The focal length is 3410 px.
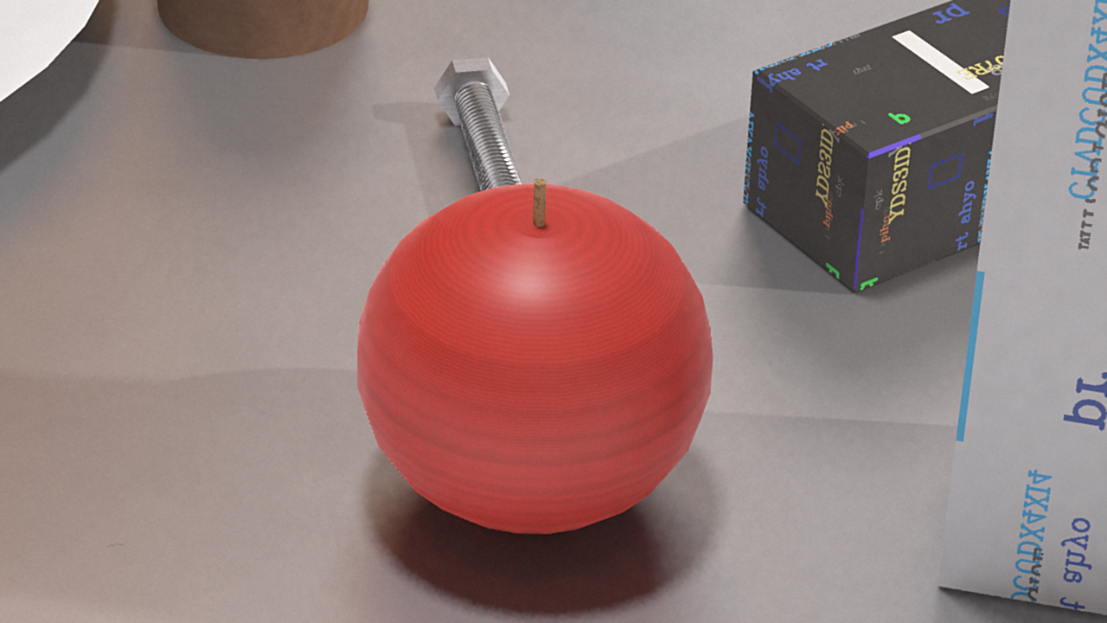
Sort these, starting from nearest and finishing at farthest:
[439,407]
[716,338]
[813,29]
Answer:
1. [439,407]
2. [716,338]
3. [813,29]

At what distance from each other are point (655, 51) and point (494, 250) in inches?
7.93

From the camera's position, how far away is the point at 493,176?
2.641 feet

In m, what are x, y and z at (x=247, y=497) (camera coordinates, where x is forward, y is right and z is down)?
(0.725, -0.065, 0.039)

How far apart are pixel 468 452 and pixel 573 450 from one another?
0.02 m

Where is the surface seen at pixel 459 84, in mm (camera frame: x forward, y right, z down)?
(837, -23, -56)

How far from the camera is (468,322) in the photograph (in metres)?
0.68

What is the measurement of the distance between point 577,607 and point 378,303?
7.5cm

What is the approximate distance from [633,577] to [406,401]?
63 mm

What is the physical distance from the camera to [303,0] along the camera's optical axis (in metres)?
0.86

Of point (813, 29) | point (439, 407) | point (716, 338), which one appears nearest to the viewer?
point (439, 407)

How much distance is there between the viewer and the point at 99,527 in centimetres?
71.5

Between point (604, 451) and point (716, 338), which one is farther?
point (716, 338)

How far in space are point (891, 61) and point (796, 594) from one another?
0.15 m

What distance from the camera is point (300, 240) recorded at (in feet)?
2.63

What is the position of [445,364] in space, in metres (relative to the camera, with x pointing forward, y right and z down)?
(0.678, -0.021, 0.011)

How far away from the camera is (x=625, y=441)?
683 mm

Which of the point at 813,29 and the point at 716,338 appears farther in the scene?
the point at 813,29

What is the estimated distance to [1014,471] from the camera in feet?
2.25

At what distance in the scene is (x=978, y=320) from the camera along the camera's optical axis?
66.6 cm

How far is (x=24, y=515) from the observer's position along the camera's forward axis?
71.8 cm

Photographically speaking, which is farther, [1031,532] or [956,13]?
[956,13]

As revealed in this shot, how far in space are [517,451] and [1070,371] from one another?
4.34 inches
